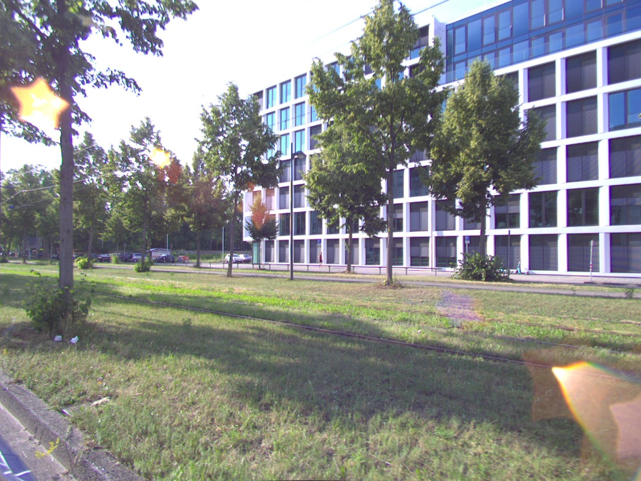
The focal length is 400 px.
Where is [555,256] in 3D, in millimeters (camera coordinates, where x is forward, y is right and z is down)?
(32515, 18709, 1235)

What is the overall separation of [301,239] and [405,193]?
587 inches

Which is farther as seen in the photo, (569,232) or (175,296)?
(569,232)

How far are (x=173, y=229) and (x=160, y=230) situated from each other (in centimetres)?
156

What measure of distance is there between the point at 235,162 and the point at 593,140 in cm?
2732

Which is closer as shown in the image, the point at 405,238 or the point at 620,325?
the point at 620,325

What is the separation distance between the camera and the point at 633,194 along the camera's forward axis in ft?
97.0

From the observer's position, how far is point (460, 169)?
2380 cm

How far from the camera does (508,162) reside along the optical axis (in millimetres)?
21707

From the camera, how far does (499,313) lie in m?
9.04

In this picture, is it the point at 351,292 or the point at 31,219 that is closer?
the point at 351,292

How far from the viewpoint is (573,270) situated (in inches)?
1249

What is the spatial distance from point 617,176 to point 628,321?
1099 inches

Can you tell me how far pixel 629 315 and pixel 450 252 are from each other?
96.2 feet

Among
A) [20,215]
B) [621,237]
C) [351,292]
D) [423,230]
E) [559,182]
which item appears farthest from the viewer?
[20,215]

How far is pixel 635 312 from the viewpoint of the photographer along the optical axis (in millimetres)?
9250

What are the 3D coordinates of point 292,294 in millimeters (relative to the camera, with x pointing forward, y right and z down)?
(13364, -943, 1763)

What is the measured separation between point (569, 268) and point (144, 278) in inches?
1220

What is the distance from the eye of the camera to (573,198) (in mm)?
39548

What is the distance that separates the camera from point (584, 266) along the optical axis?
31.3 metres

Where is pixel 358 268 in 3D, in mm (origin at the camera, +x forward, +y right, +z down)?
(44063, 4115, 3005)

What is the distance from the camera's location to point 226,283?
18.4m

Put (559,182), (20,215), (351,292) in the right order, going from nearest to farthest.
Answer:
(351,292), (559,182), (20,215)
